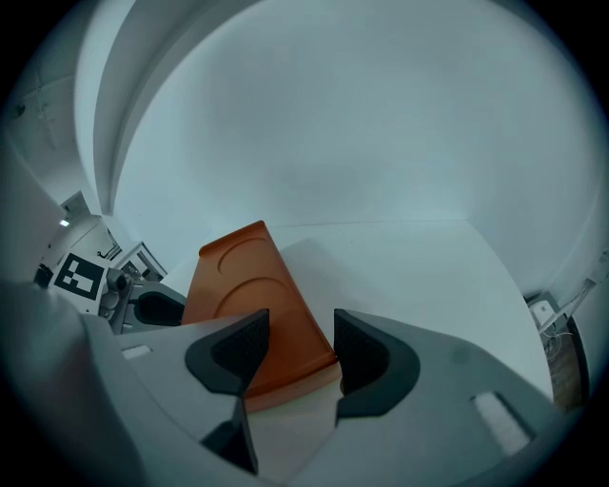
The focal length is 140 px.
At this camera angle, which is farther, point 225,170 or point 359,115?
point 225,170

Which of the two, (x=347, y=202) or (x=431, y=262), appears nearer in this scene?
(x=431, y=262)

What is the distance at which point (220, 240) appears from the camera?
0.195m

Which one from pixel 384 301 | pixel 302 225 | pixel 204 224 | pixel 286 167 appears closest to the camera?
pixel 384 301

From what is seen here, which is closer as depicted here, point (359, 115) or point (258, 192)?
point (359, 115)

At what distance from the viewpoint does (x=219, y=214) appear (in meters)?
0.472

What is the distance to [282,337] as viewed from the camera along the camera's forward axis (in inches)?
3.69

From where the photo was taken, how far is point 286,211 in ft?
1.289

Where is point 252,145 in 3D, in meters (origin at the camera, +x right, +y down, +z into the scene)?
(-0.128, -0.237, 0.302)

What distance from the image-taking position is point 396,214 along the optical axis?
30.7 cm

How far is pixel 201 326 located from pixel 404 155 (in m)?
0.378

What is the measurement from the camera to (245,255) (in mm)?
159

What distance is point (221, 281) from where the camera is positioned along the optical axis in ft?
0.464

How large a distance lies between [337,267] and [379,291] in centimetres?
8.6

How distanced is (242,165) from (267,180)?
0.085 m

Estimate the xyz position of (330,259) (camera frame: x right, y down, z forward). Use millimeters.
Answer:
(51, 35, 282)

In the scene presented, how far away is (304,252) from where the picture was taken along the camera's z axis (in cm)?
31.6

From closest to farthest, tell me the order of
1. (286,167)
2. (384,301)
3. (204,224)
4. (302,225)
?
(384,301), (286,167), (302,225), (204,224)

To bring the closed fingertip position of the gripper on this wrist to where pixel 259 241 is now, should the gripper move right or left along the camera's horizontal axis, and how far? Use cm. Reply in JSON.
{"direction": "left", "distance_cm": 5.1}

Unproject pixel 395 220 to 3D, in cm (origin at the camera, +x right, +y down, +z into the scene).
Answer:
(22.0, -5.3, 31.4)

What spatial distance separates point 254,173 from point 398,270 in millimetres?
394

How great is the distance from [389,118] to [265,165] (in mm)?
291

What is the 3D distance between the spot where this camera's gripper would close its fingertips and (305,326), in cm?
1.6

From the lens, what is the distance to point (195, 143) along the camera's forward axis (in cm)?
32.4

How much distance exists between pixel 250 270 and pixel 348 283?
162mm

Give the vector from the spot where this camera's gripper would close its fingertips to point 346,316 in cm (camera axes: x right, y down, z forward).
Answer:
(3.3, -0.7, -2.6)

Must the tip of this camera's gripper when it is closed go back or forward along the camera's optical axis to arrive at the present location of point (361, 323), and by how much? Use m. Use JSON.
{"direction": "back", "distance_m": 0.039}
